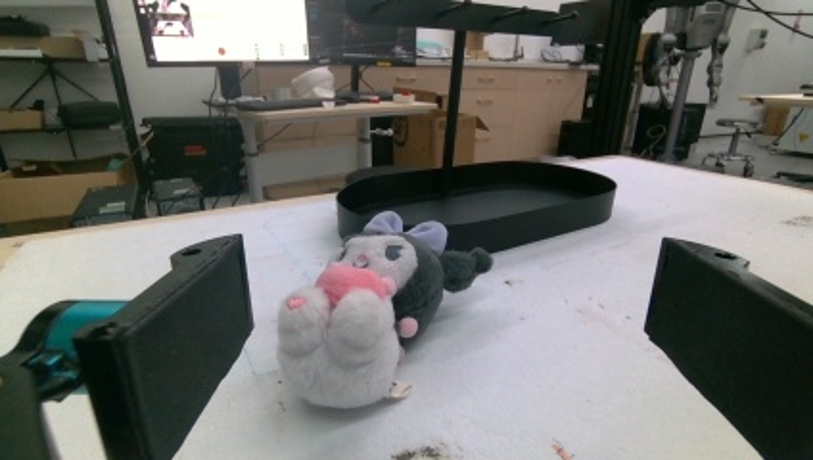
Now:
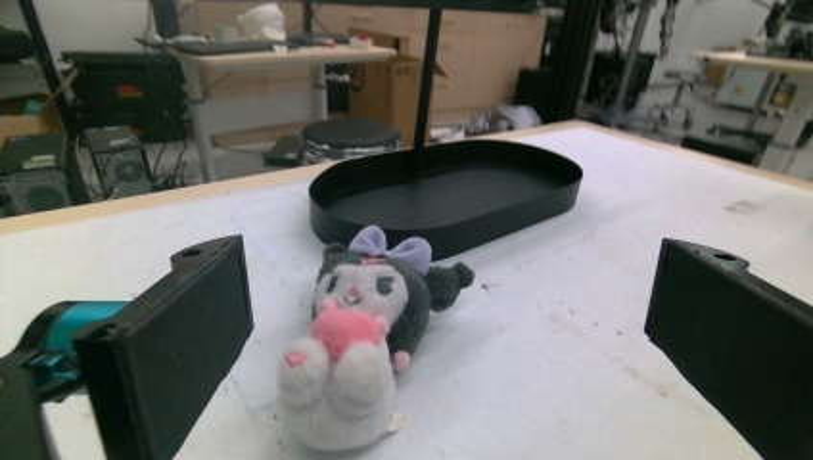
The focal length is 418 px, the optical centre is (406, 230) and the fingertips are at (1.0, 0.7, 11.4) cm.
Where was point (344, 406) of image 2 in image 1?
[340, 350]
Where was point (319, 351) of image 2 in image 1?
[319, 297]
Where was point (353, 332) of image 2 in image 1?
[355, 281]
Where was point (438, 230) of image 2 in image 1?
[460, 228]
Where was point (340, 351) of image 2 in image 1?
[340, 297]
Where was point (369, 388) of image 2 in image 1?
[364, 328]
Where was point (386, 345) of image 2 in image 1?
[391, 305]
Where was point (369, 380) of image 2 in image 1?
[364, 320]
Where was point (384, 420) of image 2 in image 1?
[385, 381]
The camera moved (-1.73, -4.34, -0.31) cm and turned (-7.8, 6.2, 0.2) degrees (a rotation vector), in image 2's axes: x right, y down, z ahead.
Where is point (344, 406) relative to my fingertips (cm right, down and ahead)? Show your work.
Same point in image 1: (340, 350)
Lens distortion: small
With the camera's turn undone = (340, 350) rotated by (7.8, -6.2, -0.2) degrees = (296, 293)
Parallax in y = 293 − 406 = -113 px
Pixels from centre = 293 − 230 = 63 px
Depth = (focal length × move down − pixels from centre × move ahead) ÷ parallax = (418 × (-4.34) − 63 × (-0.31)) ÷ (-113) = (-1814.12 − (-19.53)) ÷ (-113) = -1794.59 ÷ (-113) = 15.9 cm
Right of the camera = (x − centre x) × depth ÷ focal length = (344 − 406) × 15.9 ÷ 418 = -2.4 cm
Down from the camera = (y − centre y) × depth ÷ focal length = (406 − 230) × 15.9 ÷ 418 = 6.7 cm
From the fingertips = (right, down, depth) − fingertips = (-2.4, 6.7, 15.9) − (1.0, 0.7, 11.4) = (-3.4, 6.0, 4.5) cm
Is that point where the fingertips would close? no
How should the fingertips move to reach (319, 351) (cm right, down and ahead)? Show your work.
Same point in image 1: (319, 297)
Lens distortion: small
With the camera's turn undone = (319, 297) rotated by (7.8, -6.2, -0.2) degrees = (272, 241)
Parallax in y = 241 − 351 = -110 px
Pixels from centre = 241 − 230 = 11 px
Depth = (focal length × move down − pixels from centre × move ahead) ÷ parallax = (418 × (-4.34) − 11 × (-0.31)) ÷ (-110) = (-1814.12 − (-3.41)) ÷ (-110) = -1810.71 ÷ (-110) = 16.5 cm
Right of the camera = (x − centre x) × depth ÷ focal length = (319 − 406) × 16.5 ÷ 418 = -3.4 cm
Down from the camera = (y − centre y) × depth ÷ focal length = (351 − 230) × 16.5 ÷ 418 = 4.8 cm
From the fingertips = (right, down, depth) − fingertips = (-3.4, 4.8, 16.5) − (1.0, 0.7, 11.4) = (-4.4, 4.1, 5.1) cm
Is that point where the fingertips would close? no
